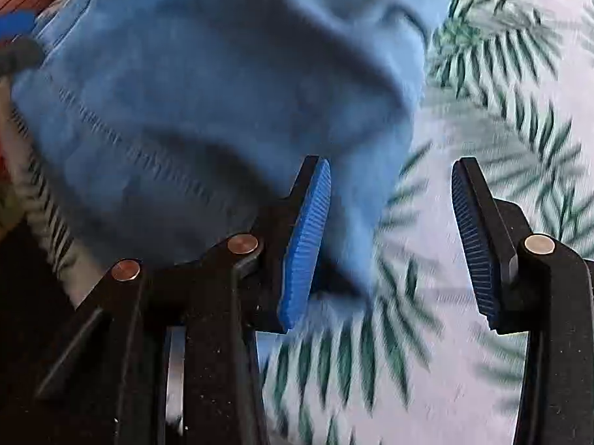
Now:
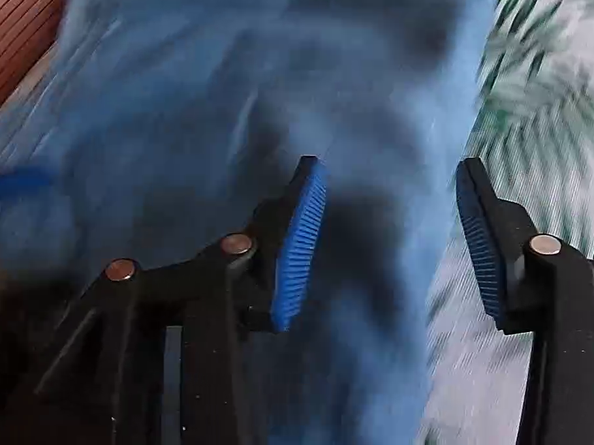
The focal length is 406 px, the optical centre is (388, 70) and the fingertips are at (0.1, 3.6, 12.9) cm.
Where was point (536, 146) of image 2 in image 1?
[497, 55]
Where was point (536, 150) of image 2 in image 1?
[498, 58]
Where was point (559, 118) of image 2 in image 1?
[516, 38]
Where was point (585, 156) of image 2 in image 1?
[536, 66]
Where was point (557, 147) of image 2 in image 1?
[515, 57]
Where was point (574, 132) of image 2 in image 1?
[528, 49]
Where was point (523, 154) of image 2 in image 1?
[488, 59]
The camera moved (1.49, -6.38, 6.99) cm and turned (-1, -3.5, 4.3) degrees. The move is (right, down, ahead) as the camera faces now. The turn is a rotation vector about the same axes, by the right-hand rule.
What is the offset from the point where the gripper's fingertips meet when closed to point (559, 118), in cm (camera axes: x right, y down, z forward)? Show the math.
Same point in image 1: (516, 38)
Lens distortion: noticeable, but triangulation still works here
With the camera's turn undone = (516, 38) rotated by (1, 3.5, -4.3) degrees = (541, 19)
Disparity in y = 19 - 118 = -99 px
Pixels from centre = 19 - 70 = -51 px
Depth = (focal length * move down - pixels from centre * move ahead) / disparity = (406 * (-6.38) - (-51) * 6.99) / (-99) = (-2590.28 - (-356.49)) / (-99) = -2233.79 / (-99) = 22.6 cm
Right of the camera ≈ 10.1 cm
Down from the camera ≈ 2.8 cm
Offset = (right, down, depth) - fingertips = (10.1, 2.8, 22.6) - (0.1, 3.6, 12.9) = (10.0, -0.8, 9.7) cm
Would the fingertips close on that exact spot? no
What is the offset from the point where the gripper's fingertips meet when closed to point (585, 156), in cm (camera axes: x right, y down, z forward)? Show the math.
Same point in image 1: (536, 66)
Lens distortion: too large to triangulate
Depth by eye ≈ 20.0 cm
Right of the camera ≈ 10.7 cm
Down from the camera ≈ 4.7 cm
Offset = (right, down, depth) - fingertips = (10.7, 4.7, 20.0) - (0.1, 3.6, 12.9) = (10.6, 1.1, 7.1) cm
Would the fingertips close on that exact spot? no
